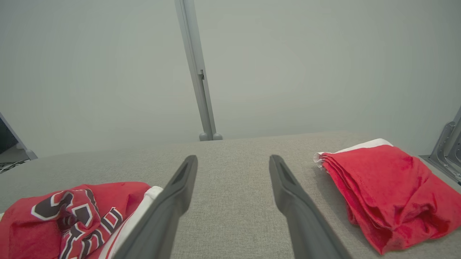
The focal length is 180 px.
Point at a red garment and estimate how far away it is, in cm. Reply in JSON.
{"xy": [404, 205], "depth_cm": 19.5}
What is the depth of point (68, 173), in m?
0.400
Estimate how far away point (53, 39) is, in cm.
63.2
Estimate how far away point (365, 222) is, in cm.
19.5
